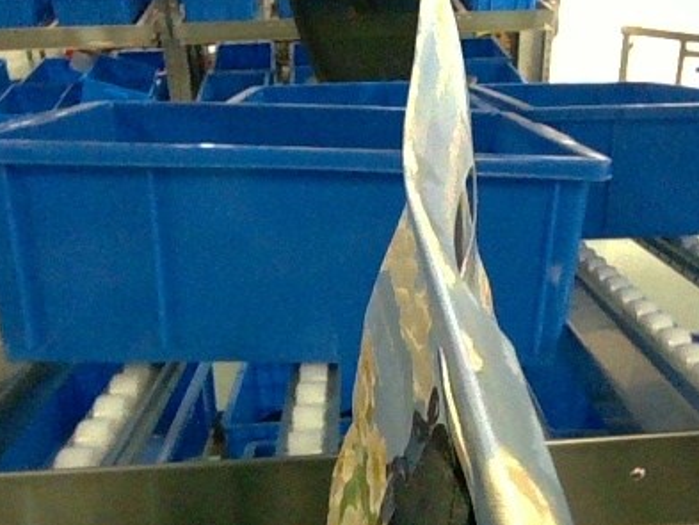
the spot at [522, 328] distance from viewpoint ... 544 mm
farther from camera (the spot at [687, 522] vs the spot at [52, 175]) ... the spot at [52, 175]
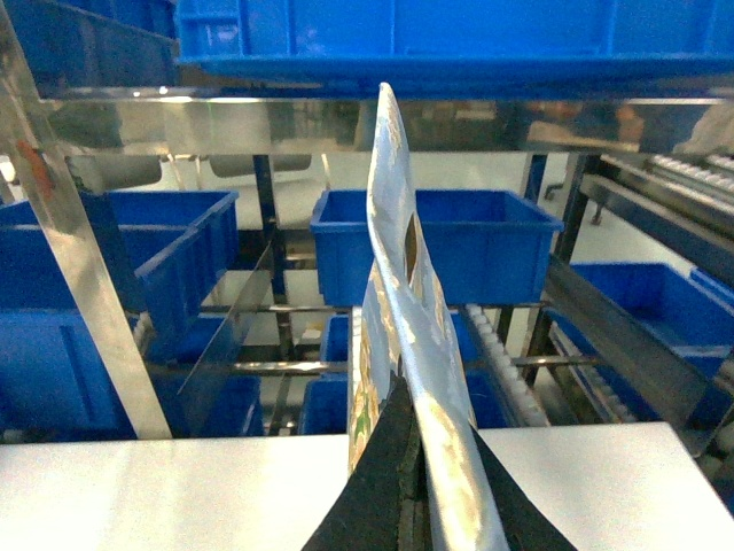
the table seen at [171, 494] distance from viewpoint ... 443 mm
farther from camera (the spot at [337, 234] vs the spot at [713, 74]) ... the spot at [337, 234]
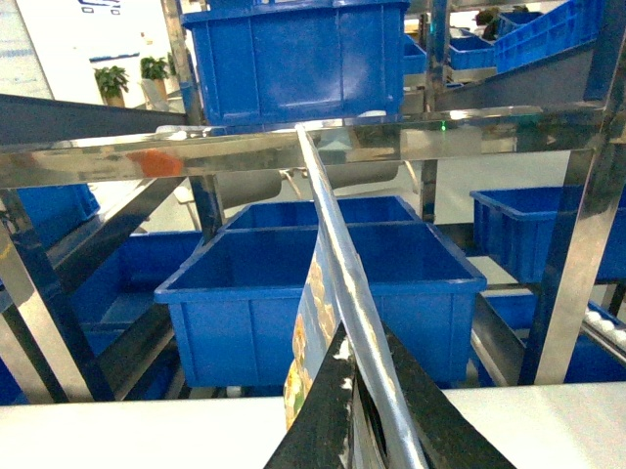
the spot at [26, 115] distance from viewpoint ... 506 mm
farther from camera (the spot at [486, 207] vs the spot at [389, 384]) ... the spot at [486, 207]
